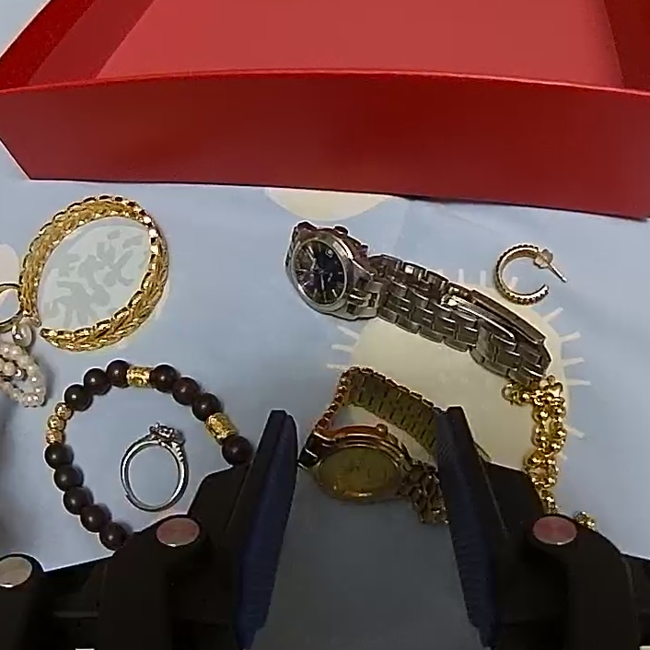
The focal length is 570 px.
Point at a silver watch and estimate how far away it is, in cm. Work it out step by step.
Position in the image: (334, 274)
Opposite edges: (288, 249), (547, 371)
Apparent span = √((547 − 288)² + (371 − 249)²) = 286 px
Physical span ≈ 8.0 cm
Depth = focal length × physical span ÷ apparent span = 570 × 8.0 ÷ 286 = 15.9 cm
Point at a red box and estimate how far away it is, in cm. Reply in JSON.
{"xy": [386, 17], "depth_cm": 23.4}
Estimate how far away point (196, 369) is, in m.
0.156
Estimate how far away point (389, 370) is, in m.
0.151
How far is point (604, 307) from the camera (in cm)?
15.3
